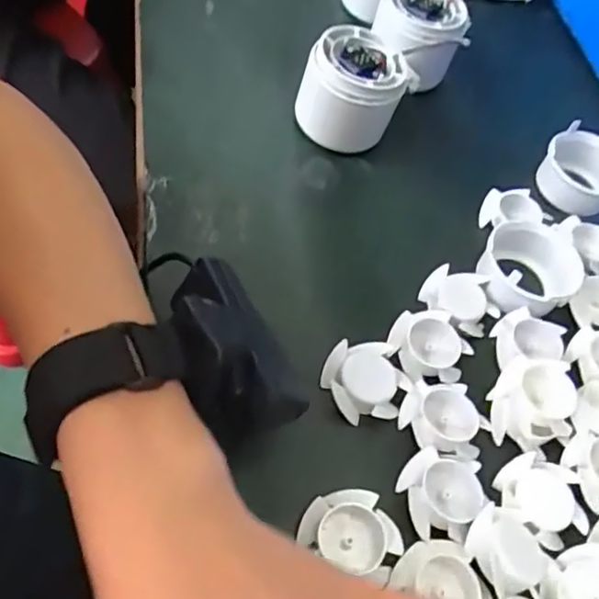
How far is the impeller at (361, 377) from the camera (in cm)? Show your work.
Endpoints: (357, 344), (357, 426)
True size ~ 3.9 cm
Apparent size = 426 - 344 = 82 px
Focal length ~ 630 px
Depth = focal length * true size / apparent size = 630 * 3.9 / 82 = 30.0 cm
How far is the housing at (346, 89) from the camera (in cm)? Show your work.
Endpoints: (377, 37), (317, 144)
True size ~ 7.4 cm
Apparent size = sqrt((377 - 317)**2 + (144 - 37)**2) = 123 px
Depth = focal length * true size / apparent size = 630 * 7.4 / 123 = 37.9 cm
